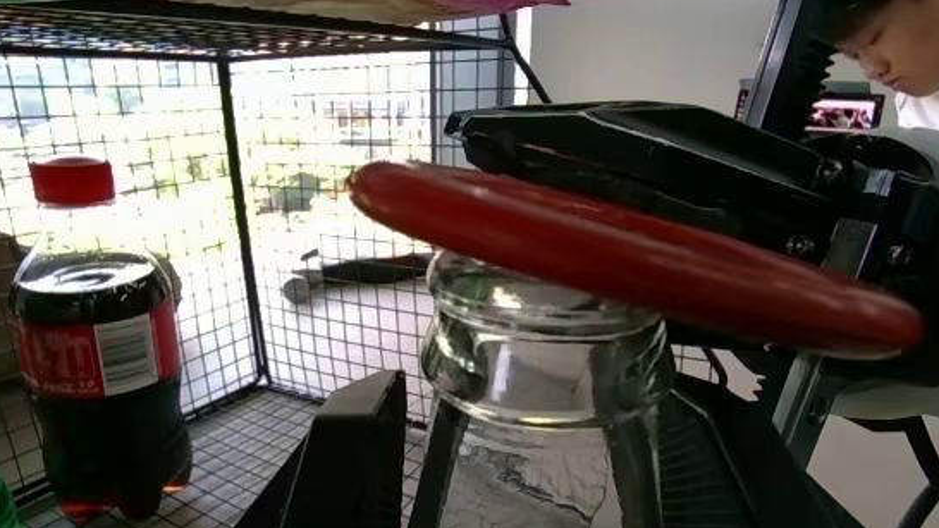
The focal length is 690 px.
To pick up the cap, how wide is it across? Use a full sentence. Answer: Side to side, the width of the cap is about 2 centimetres.
Compute the depth of the cap in camera coordinates. Use a full sentence. Answer: The cap is at a depth of 26 centimetres.
